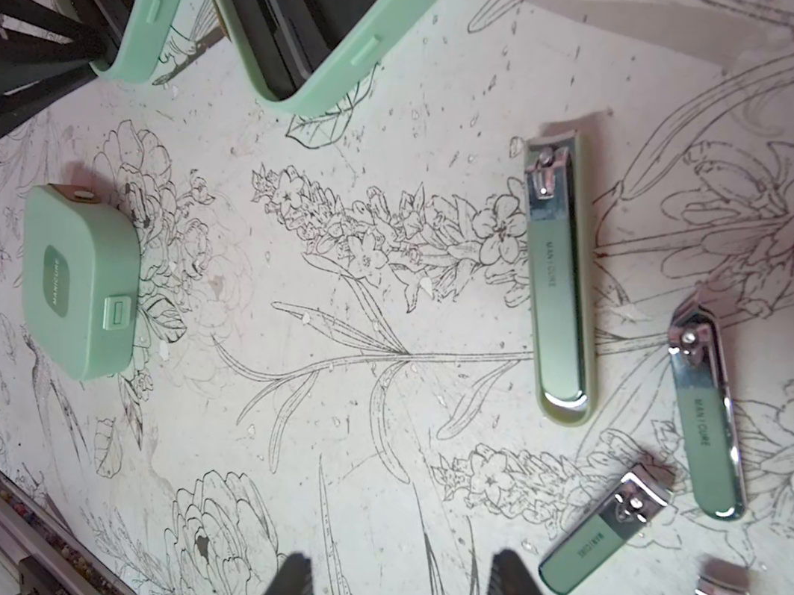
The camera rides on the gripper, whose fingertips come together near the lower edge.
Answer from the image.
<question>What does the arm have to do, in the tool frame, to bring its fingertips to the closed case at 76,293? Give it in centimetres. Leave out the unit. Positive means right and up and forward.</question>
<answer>(-20.6, -5.2, 22.0)</answer>
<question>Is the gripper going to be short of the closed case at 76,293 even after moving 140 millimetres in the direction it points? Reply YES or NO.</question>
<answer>YES</answer>
